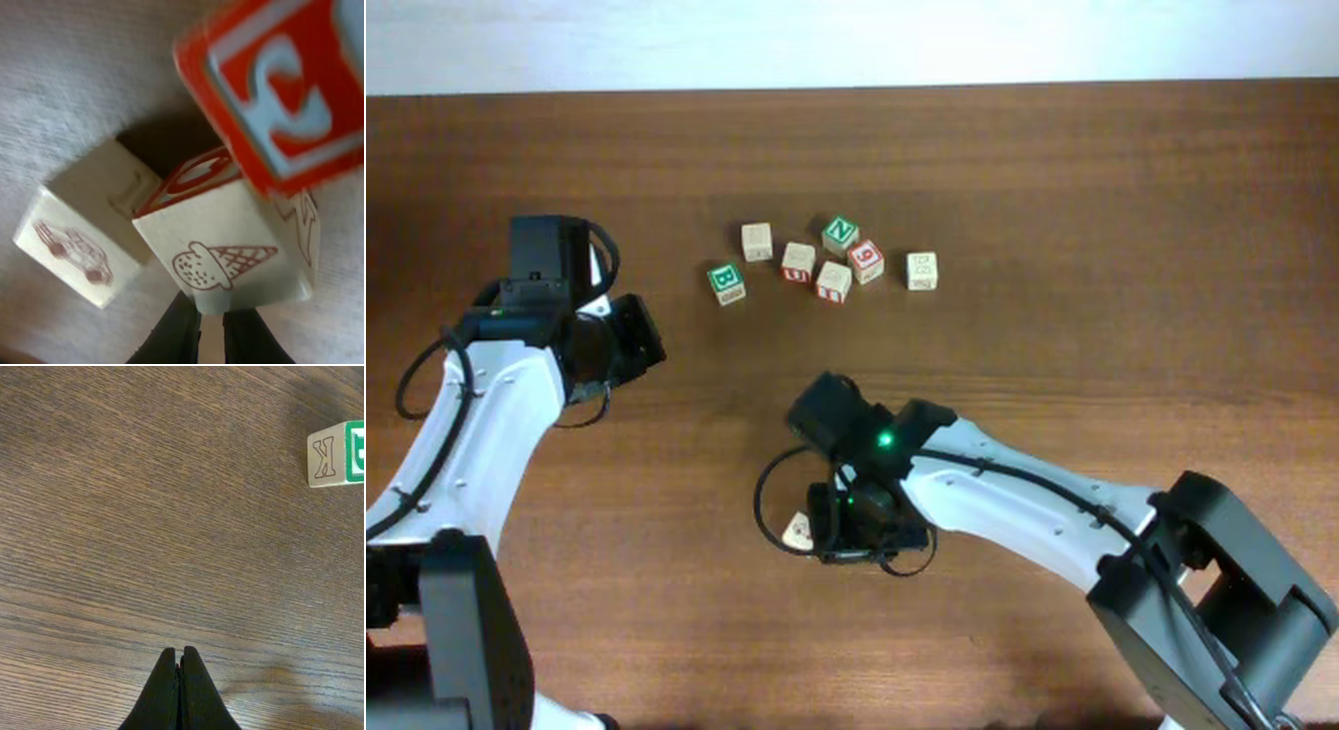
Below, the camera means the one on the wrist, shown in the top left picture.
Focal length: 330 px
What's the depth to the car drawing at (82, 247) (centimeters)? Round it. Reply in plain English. It's roughly 8 cm from the lens.
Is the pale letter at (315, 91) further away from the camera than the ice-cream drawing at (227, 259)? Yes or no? no
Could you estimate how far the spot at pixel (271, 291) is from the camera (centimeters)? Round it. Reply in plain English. It's roughly 7 cm from the lens.
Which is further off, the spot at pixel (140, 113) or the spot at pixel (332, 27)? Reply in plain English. My answer is the spot at pixel (140, 113).
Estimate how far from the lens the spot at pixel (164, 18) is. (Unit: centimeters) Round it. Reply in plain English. I'd estimate 8 cm.
